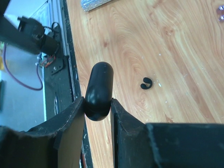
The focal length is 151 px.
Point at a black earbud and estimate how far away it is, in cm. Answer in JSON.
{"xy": [146, 81], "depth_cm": 32.7}
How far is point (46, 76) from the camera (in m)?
0.549
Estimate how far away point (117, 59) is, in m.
0.397
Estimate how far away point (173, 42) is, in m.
0.326
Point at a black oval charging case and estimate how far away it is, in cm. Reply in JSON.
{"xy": [98, 87], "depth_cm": 13.1}
